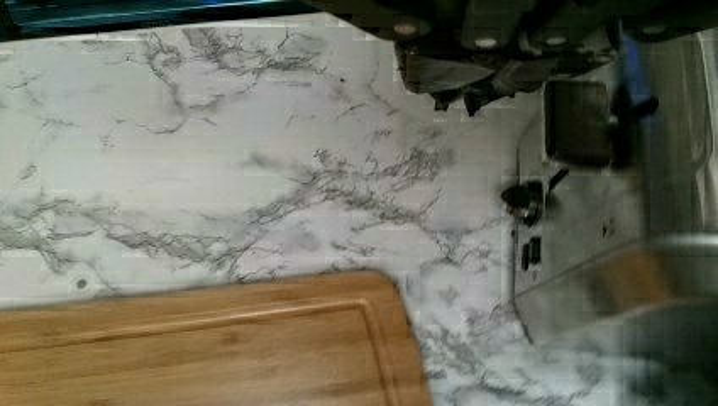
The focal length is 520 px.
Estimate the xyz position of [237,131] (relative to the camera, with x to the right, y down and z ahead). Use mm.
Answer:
(-96, -50, 389)

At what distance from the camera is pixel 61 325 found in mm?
320

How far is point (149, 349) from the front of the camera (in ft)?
1.04

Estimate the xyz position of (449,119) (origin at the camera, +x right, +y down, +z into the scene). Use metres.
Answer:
(0.063, -0.060, 0.397)

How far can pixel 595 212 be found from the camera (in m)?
0.23

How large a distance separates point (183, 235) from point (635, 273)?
0.910 ft

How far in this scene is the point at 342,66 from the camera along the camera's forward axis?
409mm

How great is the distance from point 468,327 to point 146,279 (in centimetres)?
21.5

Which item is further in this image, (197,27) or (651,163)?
(197,27)

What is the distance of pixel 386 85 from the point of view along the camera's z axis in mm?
405

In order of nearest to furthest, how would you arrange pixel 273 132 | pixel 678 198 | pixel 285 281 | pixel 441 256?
pixel 678 198 < pixel 285 281 < pixel 441 256 < pixel 273 132

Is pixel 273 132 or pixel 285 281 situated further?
pixel 273 132

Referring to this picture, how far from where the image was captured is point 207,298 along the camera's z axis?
12.87 inches

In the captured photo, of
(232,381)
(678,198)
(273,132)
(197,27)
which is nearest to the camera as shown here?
(678,198)

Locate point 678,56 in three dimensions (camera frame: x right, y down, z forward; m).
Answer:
(0.124, -0.056, 0.209)

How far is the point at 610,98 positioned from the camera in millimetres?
223

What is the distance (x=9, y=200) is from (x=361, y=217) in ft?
0.80

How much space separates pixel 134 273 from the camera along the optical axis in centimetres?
34.9

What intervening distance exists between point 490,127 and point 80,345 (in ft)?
1.02

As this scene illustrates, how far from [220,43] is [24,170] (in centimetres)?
16.9

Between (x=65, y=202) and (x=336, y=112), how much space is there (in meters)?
0.20

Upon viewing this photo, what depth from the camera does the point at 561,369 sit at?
33.8 centimetres
